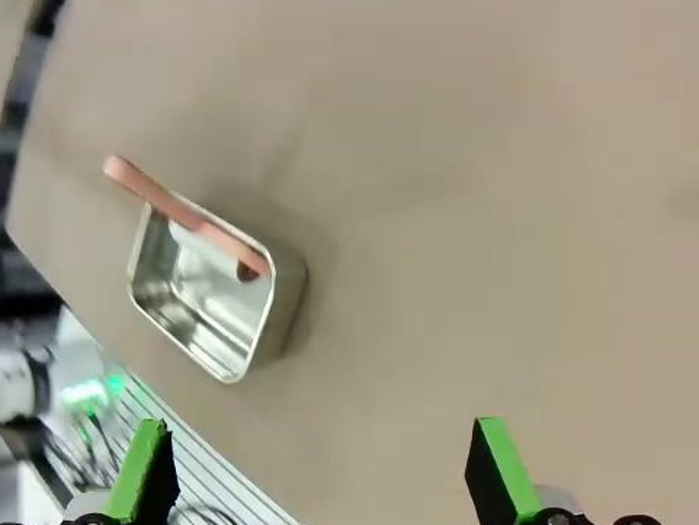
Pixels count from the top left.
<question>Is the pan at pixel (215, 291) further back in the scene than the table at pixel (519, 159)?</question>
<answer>yes</answer>
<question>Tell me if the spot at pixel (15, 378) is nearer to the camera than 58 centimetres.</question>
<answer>no</answer>
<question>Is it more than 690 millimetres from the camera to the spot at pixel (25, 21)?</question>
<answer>yes</answer>
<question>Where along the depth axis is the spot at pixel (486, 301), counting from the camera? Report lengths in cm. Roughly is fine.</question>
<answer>Roughly 38 centimetres from the viewpoint.</answer>
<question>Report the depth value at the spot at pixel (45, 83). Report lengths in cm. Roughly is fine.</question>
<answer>Maybe 76 centimetres.</answer>
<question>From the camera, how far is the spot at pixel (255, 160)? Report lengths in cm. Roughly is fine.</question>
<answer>49 centimetres or so.</answer>
